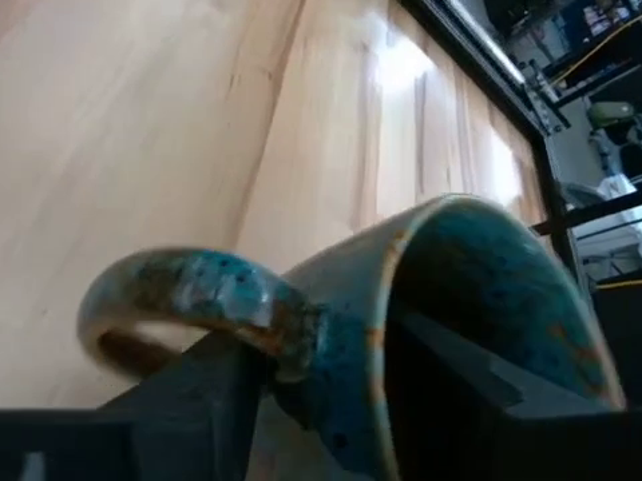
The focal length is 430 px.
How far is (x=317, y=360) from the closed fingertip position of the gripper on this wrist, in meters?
0.02

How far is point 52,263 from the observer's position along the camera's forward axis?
0.481 ft

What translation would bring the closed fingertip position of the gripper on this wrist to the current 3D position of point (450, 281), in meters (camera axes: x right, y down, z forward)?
(0.039, -0.006, 0.031)

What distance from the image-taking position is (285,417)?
90 millimetres

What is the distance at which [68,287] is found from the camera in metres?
0.15

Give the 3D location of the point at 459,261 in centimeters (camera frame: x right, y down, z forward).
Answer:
(4.2, 0.6, 13.6)

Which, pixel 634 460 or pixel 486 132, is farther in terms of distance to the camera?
pixel 486 132

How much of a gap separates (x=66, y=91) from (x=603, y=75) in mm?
4705

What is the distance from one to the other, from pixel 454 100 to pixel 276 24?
0.814ft

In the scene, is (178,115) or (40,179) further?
(178,115)

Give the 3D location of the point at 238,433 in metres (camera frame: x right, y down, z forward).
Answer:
(-0.016, 0.037, 0.082)

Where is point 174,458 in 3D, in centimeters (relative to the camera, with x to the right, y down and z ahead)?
(-1.7, 2.5, 4.8)

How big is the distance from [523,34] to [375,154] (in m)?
4.54

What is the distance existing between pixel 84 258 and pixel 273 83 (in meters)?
0.17

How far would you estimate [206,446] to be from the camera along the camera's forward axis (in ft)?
0.20

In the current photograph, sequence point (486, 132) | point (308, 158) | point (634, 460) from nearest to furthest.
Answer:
point (634, 460) → point (308, 158) → point (486, 132)

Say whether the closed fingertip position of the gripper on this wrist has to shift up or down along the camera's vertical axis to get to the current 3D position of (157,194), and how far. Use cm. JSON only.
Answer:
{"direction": "up", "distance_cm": 4.0}

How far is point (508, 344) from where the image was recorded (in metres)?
0.14

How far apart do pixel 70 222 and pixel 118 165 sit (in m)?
0.04

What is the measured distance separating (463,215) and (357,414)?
6.5 cm

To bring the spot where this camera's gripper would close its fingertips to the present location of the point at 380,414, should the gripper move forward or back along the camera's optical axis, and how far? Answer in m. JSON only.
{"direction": "back", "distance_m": 0.034}

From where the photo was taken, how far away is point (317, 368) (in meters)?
0.09

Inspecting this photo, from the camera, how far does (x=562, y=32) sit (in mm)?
4123

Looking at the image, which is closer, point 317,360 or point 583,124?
point 317,360

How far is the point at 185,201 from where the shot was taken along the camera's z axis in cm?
19.6

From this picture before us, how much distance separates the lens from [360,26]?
389 mm

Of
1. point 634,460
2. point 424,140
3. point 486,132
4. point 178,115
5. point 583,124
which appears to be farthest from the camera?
point 583,124
